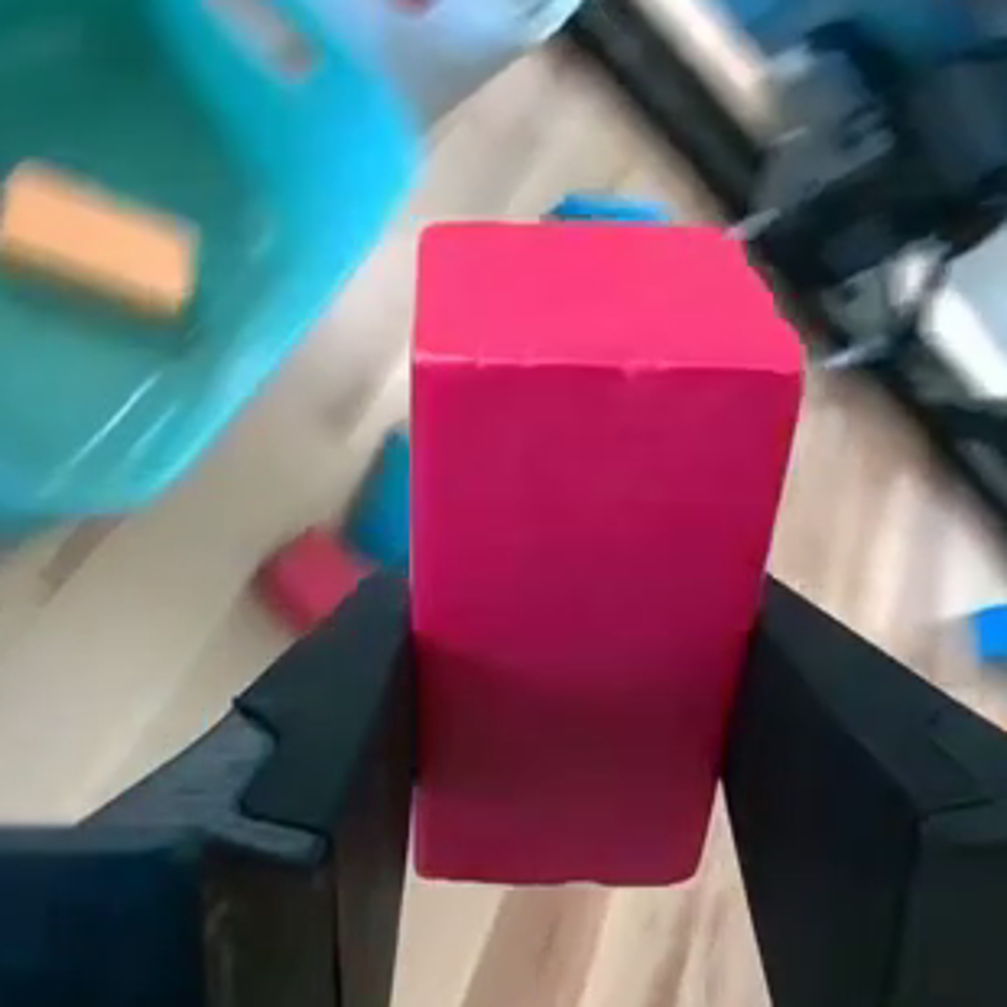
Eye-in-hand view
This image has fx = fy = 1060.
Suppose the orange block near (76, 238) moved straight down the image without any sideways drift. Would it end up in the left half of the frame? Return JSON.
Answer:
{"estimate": "yes"}
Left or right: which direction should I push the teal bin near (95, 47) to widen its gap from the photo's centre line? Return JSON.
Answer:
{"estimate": "left"}
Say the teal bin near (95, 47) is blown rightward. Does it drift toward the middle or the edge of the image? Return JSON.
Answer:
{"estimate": "the middle"}
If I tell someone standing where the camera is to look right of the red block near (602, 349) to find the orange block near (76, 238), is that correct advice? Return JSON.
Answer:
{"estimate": "no"}
